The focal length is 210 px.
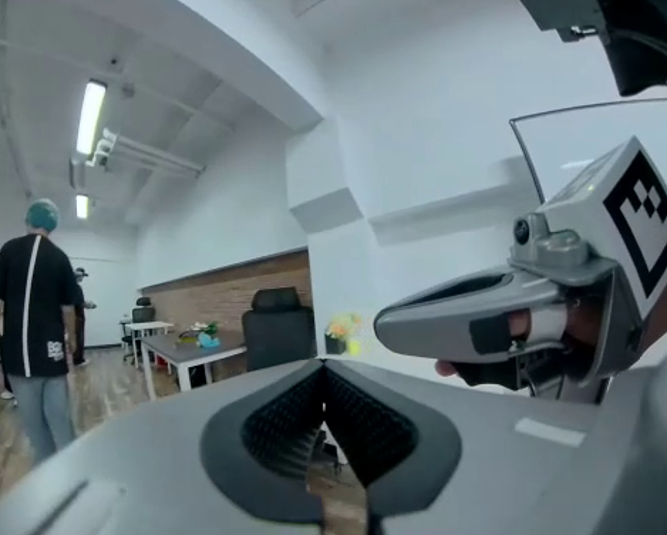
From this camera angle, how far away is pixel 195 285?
249.2cm

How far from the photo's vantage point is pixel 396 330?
0.113 meters

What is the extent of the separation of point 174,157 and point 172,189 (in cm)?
111.0

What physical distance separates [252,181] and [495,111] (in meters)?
1.880

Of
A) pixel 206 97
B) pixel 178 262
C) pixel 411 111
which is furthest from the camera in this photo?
pixel 178 262

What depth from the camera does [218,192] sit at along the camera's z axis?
210.1cm

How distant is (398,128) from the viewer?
43.27 inches

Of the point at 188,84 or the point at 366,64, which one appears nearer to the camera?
the point at 366,64

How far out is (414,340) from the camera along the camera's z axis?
10.8 centimetres

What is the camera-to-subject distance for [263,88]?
0.867 metres

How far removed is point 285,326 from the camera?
1.439 meters

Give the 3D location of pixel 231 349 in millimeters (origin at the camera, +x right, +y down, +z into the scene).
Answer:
(-737, 604, 1423)

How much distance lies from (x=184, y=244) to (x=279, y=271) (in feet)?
5.688

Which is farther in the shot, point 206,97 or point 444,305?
point 206,97

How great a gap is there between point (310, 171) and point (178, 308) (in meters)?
2.996

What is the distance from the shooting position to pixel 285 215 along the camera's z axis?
1.571 metres

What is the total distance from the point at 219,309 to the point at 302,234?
145.3cm

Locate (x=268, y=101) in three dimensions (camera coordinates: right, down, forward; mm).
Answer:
(-349, -907, 957)

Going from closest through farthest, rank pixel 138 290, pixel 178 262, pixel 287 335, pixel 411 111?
1. pixel 411 111
2. pixel 287 335
3. pixel 178 262
4. pixel 138 290

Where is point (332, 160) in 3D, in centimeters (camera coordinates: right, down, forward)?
(-0.3, -59.8, 111.5)

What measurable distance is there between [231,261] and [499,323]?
2098mm

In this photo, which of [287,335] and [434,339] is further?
[287,335]

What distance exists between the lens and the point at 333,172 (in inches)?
43.62
